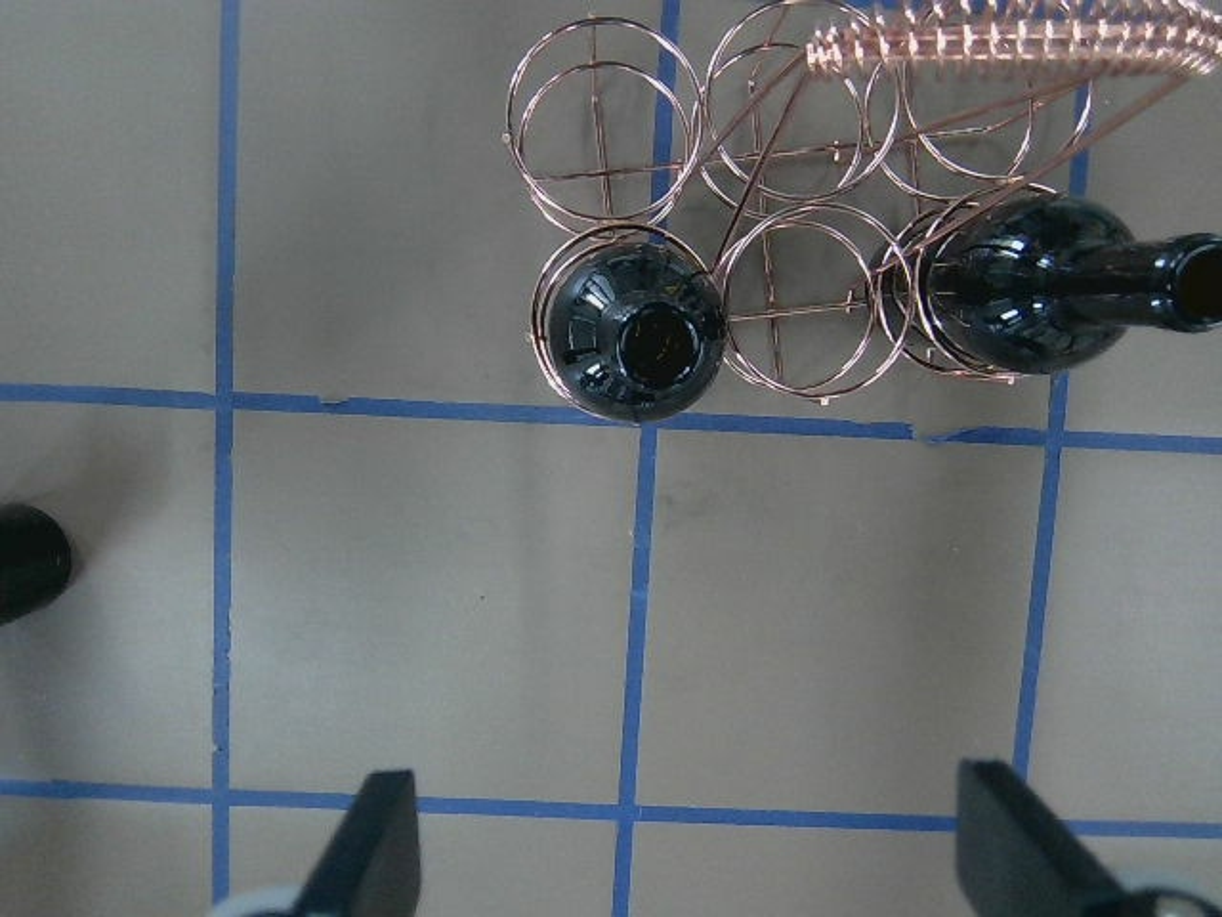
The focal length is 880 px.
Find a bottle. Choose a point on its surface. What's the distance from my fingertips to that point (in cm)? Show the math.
Where the fingertips would meet: at (682, 784), depth ≈ 16.0 cm
Bottle: at (1045, 277), depth ≈ 32.8 cm
Forward = object depth - fingertip depth = 32.8 - 16.0 = 16.8 cm
Right of the fingertips ≈ 14.7 cm
Down from the fingertips ≈ -12.5 cm
Total distance = √(forward² + right² + down²) = √(16.8² + 14.7² + (-12.5)²) = 25.6 cm
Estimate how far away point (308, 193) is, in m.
0.490
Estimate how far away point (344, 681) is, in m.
0.521
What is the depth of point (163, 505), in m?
0.508
